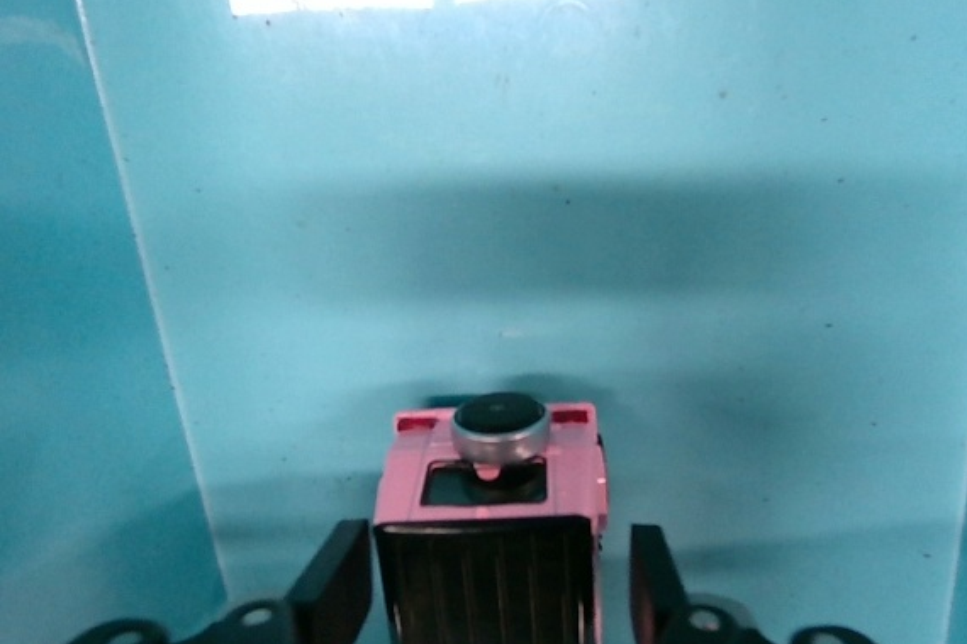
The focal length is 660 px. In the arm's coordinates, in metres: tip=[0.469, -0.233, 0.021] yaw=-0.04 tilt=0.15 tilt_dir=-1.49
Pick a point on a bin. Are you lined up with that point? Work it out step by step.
Bin: pixel (721, 178)
Where the gripper would land: (503, 556)
Offset right in the picture ~ 0.055 m
Offset up in the picture ~ 0.091 m
Picture right, in the arm's axes = (cos(yaw), sin(yaw)) = (cos(-0.04), sin(-0.04)) = (0.999, -0.040)
Picture up, in the arm's axes = (-sin(yaw), cos(yaw)) = (0.040, 0.999)
Move = offset right * picture right + offset up * picture up = 0.055 * (0.999, -0.040) + 0.091 * (0.040, 0.999) = (0.059, 0.089) m
Target = tip + move = (0.469, -0.233) + (0.059, 0.089) = (0.528, -0.144) m
Distance to move = sqrt(0.059**2 + 0.089**2) = 0.107 m
Lined up (within 0.02 m)? 0.107 >= 0.02, so no
